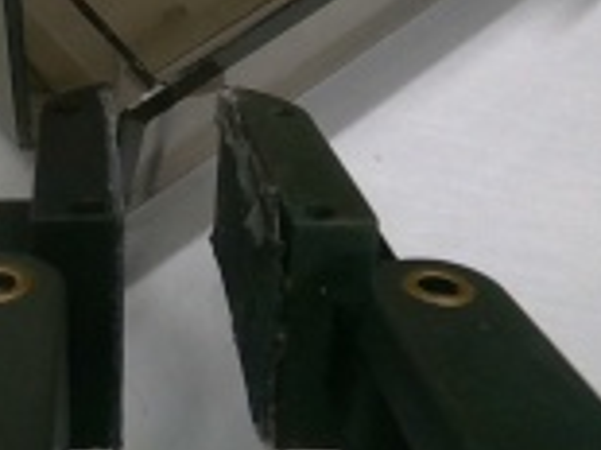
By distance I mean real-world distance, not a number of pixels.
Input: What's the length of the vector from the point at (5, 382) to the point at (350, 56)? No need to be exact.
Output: 9 cm.
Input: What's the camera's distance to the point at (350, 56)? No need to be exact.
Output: 14 cm.
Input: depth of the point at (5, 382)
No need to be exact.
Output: 6 cm.
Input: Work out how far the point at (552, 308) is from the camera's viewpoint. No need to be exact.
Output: 14 cm.
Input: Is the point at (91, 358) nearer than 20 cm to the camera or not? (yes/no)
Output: Yes.
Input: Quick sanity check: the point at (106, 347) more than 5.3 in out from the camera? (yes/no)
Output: No.
